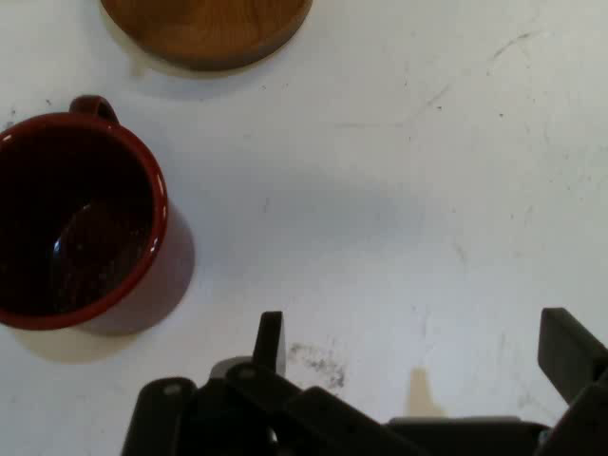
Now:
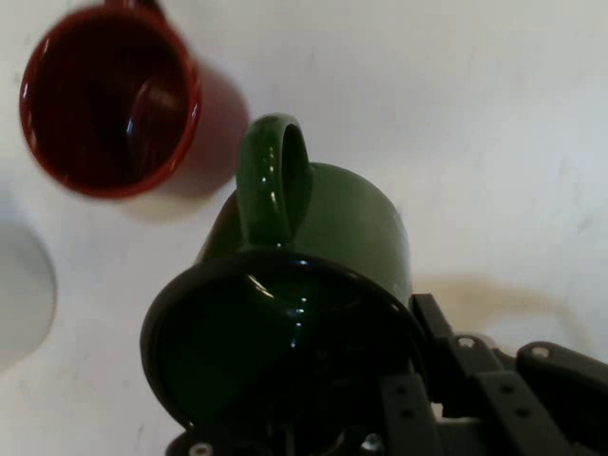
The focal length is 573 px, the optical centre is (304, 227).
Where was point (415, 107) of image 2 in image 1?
[369, 260]
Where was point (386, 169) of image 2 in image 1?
[337, 319]
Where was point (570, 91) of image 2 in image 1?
[513, 261]
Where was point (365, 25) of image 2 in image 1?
[323, 177]
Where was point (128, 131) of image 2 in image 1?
[54, 255]
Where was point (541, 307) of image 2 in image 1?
out of view
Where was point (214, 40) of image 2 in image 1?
[167, 171]
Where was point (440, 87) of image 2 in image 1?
[393, 243]
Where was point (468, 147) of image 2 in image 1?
[420, 304]
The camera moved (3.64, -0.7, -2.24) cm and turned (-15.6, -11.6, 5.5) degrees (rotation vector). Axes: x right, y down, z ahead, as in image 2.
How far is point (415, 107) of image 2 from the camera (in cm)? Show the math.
Same point in image 1: (369, 260)
Lens distortion: small
Without the rotation = (369, 260) rotated by (15.6, 11.6, -5.5) degrees = (490, 87)
Parallax in x = 490 − 415 = 75 px
Pixels from centre = 490 − 304 = 186 px
Depth = (focal length × move right − pixels from centre × move ahead) ÷ parallax = (573 × 3.64 − 186 × (-2.24)) ÷ 75 = (2085.72 − (-416.64)) ÷ 75 = 2502.36 ÷ 75 = 33.4 cm
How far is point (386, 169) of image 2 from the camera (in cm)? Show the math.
Same point in image 1: (337, 319)
Lens distortion: small
Without the rotation = (337, 319) rotated by (15.6, 11.6, -5.5) degrees = (458, 153)
Parallax in x = 458 − 386 = 72 px
Pixels from centre = 458 − 304 = 154 px
Depth = (focal length × move right − pixels from centre × move ahead) ÷ parallax = (573 × 3.64 − 154 × (-2.24)) ÷ 72 = (2085.72 − (-344.96)) ÷ 72 = 2430.68 ÷ 72 = 33.8 cm
